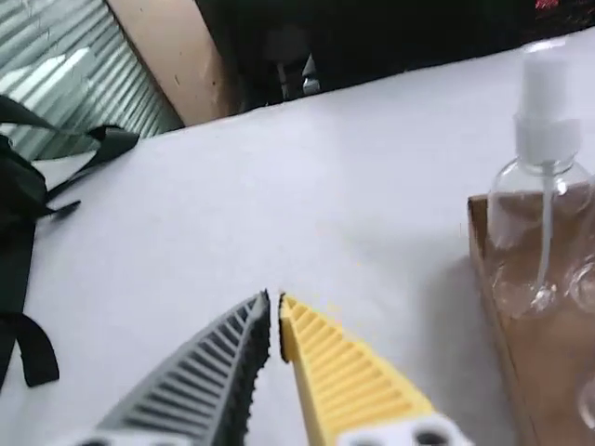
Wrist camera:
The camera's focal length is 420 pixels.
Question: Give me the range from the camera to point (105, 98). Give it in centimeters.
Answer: around 84.2 centimeters

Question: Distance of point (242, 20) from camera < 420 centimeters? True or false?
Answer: true

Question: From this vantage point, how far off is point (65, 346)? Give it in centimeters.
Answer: around 31.1 centimeters

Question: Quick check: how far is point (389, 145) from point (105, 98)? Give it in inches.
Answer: around 26.9 inches

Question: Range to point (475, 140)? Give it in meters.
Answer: around 0.351 meters

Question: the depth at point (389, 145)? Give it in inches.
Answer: around 14.8 inches

